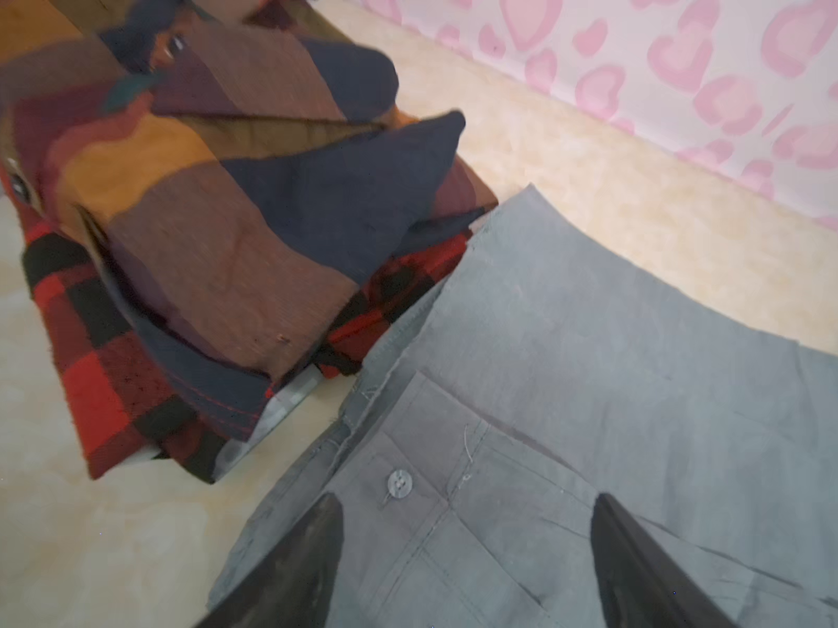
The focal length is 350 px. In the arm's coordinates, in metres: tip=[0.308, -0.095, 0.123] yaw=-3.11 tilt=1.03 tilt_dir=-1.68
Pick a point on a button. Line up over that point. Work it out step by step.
Button: pixel (401, 482)
Where the gripper would land: (410, 530)
Error right in the image ~ -0.006 m
Error up in the image ~ 0.022 m
Image right, in the arm's axes = (cos(yaw), sin(yaw)) = (cos(-3.11), sin(-3.11)) = (-1.000, -0.032)
Image up, in the arm's axes = (-sin(yaw), cos(yaw)) = (0.032, -1.000)
Move = error right * image right + error up * image up = -0.006 * (-1.000, -0.032) + 0.022 * (0.032, -1.000) = (0.007, -0.022) m
Target = tip + move = (0.308, -0.095) + (0.007, -0.022) = (0.315, -0.117) m
Distance to move = sqrt(0.007**2 + (-0.022)**2) = 0.023 m
Already lined up (within 0.02 m)? 0.023 >= 0.02, so no
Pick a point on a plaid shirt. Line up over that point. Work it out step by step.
Plaid shirt: pixel (265, 208)
Where the gripper would land: (410, 530)
Error right in the image ~ -0.082 m
Error up in the image ~ 0.115 m
Image right, in the arm's axes = (cos(yaw), sin(yaw)) = (cos(-3.11), sin(-3.11)) = (-1.000, -0.032)
Image up, in the arm's axes = (-sin(yaw), cos(yaw)) = (0.032, -1.000)
Move = error right * image right + error up * image up = -0.082 * (-1.000, -0.032) + 0.115 * (0.032, -1.000) = (0.086, -0.112) m
Target = tip + move = (0.308, -0.095) + (0.086, -0.112) = (0.394, -0.207) m
Distance to move = sqrt(0.086**2 + (-0.112)**2) = 0.141 m
Already lined up (within 0.02 m)? 0.141 >= 0.02, so no
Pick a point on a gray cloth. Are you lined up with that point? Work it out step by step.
Gray cloth: pixel (736, 433)
Where the gripper would land: (410, 530)
Error right in the image ~ 0.237 m
Error up in the image ~ 0.058 m
Image right, in the arm's axes = (cos(yaw), sin(yaw)) = (cos(-3.11), sin(-3.11)) = (-1.000, -0.032)
Image up, in the arm's axes = (-sin(yaw), cos(yaw)) = (0.032, -1.000)
Move = error right * image right + error up * image up = 0.237 * (-1.000, -0.032) + 0.058 * (0.032, -1.000) = (-0.235, -0.066) m
Target = tip + move = (0.308, -0.095) + (-0.235, -0.066) = (0.073, -0.161) m
Distance to move = sqrt((-0.235)**2 + (-0.066)**2) = 0.244 m
Lined up (within 0.02 m)? 0.244 >= 0.02, so no
